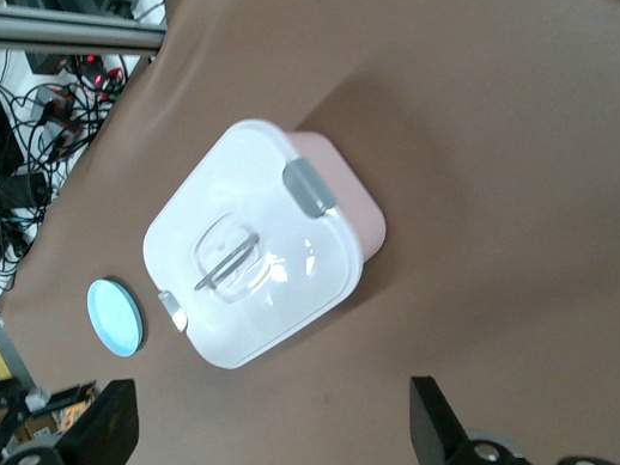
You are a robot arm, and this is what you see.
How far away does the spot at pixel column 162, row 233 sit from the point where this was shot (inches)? 25.2
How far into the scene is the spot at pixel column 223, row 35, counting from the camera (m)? 0.683
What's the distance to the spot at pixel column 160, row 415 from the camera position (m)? 1.058
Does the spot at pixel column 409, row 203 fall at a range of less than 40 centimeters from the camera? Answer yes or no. No
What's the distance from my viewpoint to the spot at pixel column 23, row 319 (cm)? 133.8
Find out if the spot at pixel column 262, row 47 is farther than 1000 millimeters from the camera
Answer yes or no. No
